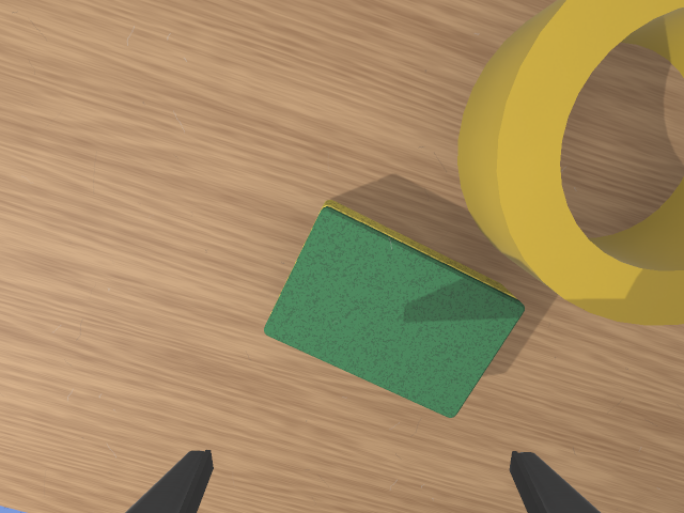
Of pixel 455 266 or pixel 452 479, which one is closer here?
pixel 455 266

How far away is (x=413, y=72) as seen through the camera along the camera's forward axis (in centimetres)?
16.5

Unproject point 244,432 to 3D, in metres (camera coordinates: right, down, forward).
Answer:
(-0.048, 0.086, 0.208)

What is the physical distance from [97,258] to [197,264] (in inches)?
1.73

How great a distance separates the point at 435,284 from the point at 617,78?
107 mm

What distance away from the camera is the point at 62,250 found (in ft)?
0.61

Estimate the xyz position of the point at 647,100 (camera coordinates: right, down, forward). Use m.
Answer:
(0.119, -0.061, 0.166)

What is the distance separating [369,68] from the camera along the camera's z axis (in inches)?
6.49

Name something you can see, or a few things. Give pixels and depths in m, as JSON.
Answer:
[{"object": "sponge", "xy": [392, 311], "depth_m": 0.162}]

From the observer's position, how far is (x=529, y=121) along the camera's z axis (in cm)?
12.3

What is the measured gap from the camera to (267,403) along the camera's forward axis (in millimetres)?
204

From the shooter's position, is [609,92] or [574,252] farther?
[609,92]

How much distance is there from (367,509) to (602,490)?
4.67 inches

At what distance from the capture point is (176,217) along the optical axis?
18.1 cm

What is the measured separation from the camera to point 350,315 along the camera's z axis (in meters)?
0.16

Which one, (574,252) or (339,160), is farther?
(339,160)

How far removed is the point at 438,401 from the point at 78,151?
17.9 cm

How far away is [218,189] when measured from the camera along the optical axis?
178 mm
